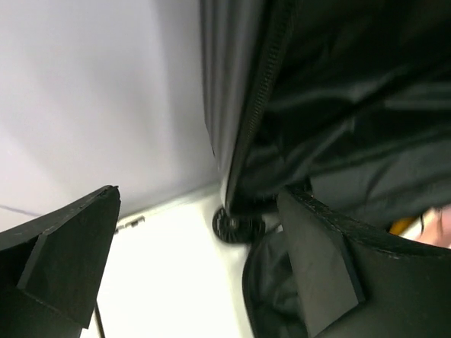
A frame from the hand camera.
1. How deep is the luggage located at 299,113 relative to the fingertips, in the gripper's pointing direction?
148 millimeters
2. Is the luggage located at 299,113 on the left or right of the gripper as seen in the photo?
right
